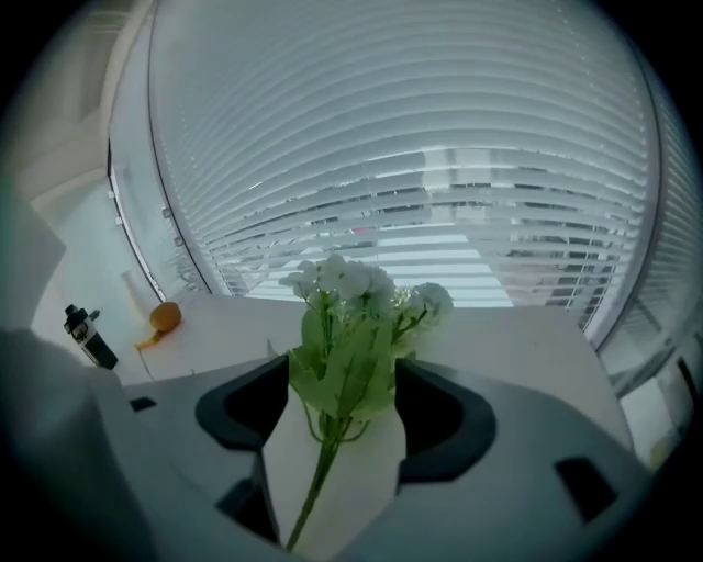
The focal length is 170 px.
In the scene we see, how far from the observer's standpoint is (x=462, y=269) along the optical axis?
203 millimetres

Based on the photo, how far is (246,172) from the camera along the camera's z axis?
237 millimetres

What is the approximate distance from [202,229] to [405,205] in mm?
496

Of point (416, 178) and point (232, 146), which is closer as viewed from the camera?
point (416, 178)

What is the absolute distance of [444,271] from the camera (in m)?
0.21

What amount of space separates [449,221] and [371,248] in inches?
4.45

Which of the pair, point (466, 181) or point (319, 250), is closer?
point (466, 181)

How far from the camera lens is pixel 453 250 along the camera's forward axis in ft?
0.66

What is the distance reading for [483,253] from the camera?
0.18 m

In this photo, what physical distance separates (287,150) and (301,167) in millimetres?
36

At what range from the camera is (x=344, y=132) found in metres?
0.17

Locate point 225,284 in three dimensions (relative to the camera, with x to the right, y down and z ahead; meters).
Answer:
(-0.370, 0.018, 0.430)

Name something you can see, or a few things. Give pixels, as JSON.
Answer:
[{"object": "flowers", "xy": [352, 329]}]

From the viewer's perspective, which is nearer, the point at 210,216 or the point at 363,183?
the point at 363,183

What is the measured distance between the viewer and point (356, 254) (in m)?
0.26

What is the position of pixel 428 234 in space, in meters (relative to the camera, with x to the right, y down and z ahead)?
(0.105, -0.059, 0.203)

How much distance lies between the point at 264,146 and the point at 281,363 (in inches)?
11.82

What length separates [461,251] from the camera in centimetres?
19.5
